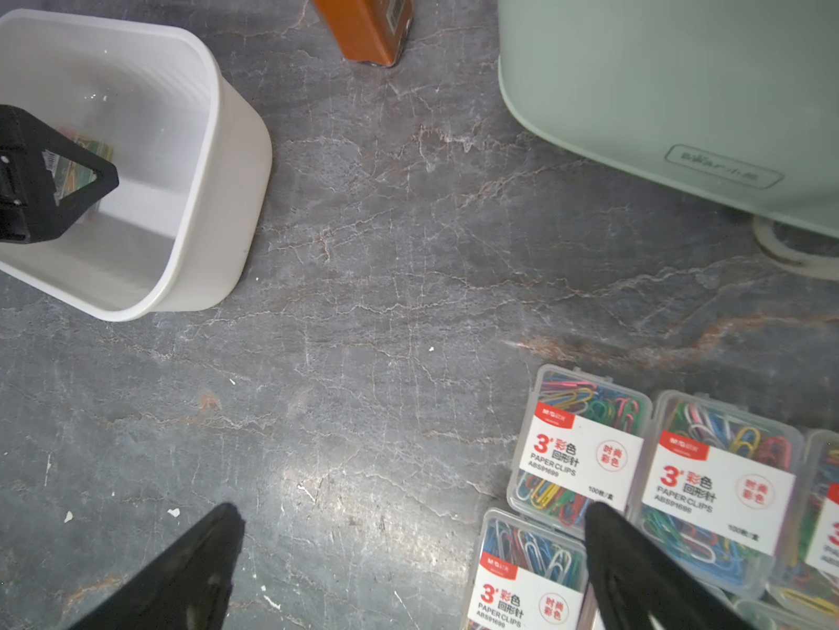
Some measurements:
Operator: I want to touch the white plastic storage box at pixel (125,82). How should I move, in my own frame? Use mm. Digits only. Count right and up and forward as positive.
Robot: (-233, +117, +262)
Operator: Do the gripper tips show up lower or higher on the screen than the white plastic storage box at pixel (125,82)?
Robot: lower
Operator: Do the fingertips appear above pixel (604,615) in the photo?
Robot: yes
